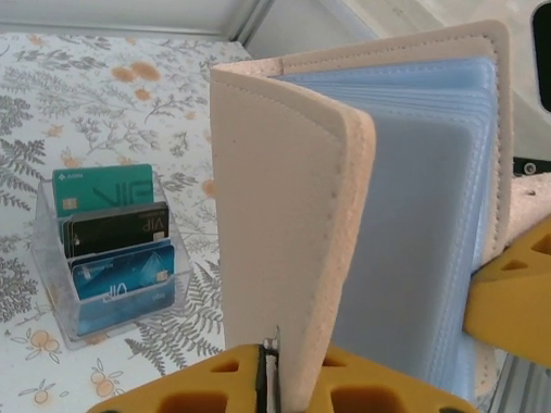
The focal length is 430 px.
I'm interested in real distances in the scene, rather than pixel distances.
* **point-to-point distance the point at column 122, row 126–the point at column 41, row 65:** 12cm
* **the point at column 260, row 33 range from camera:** 88cm
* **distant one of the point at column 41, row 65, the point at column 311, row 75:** the point at column 41, row 65
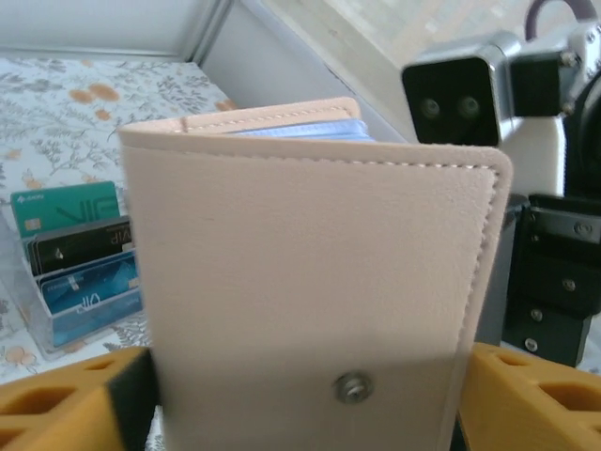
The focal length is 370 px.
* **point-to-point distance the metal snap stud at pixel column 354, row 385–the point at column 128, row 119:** 56cm
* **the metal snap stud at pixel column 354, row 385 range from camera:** 8cm
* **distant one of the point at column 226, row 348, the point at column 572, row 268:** the point at column 572, row 268
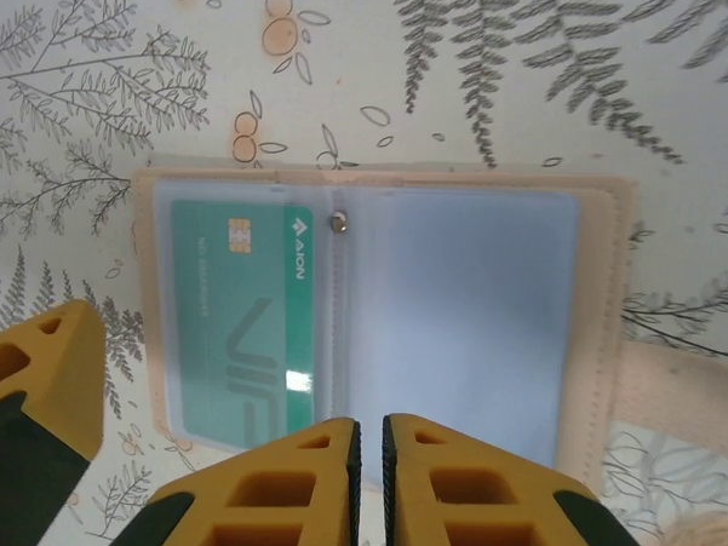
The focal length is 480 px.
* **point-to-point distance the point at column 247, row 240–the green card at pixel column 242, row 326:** 3cm
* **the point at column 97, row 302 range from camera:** 20cm
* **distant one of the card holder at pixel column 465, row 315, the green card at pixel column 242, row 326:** the green card
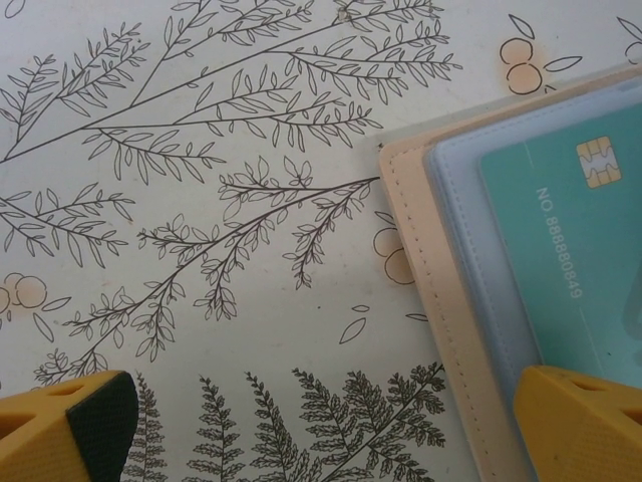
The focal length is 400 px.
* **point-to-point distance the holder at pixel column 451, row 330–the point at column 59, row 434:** 9cm
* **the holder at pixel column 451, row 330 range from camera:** 10cm
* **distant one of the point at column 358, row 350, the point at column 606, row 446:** the point at column 358, row 350
